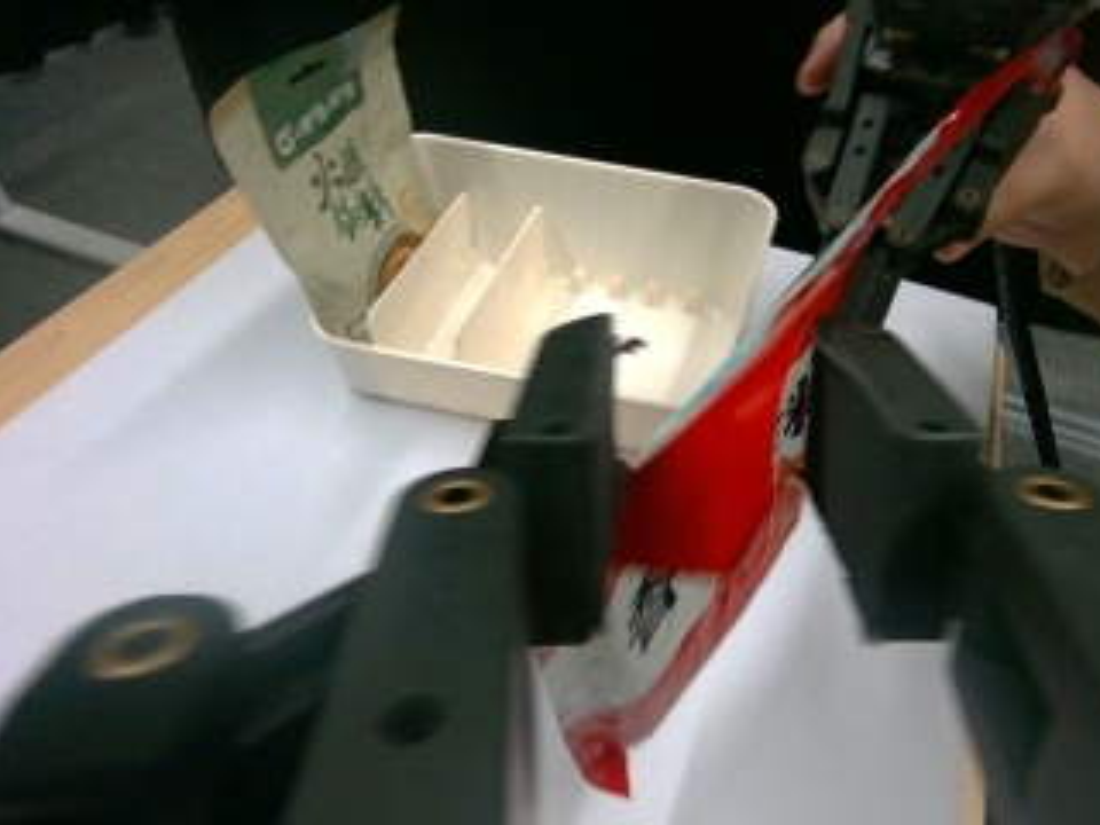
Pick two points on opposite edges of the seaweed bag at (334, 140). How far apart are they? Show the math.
True size ≈ 12.0 cm
Opposite edges: (296, 54), (394, 273)
Apparent size = √((394 − 296)² + (273 − 54)²) = 240 px
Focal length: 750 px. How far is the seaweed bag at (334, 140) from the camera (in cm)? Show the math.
Distance = focal length × true size / apparent size = 750 × 12.0 / 240 = 37.5 cm
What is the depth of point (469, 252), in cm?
48.6
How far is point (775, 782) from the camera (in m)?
0.304
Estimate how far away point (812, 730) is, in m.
0.319
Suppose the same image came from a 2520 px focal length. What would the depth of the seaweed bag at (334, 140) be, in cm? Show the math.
Distance = focal length × true size / apparent size = 2520 × 12.0 / 240 = 126.0 cm
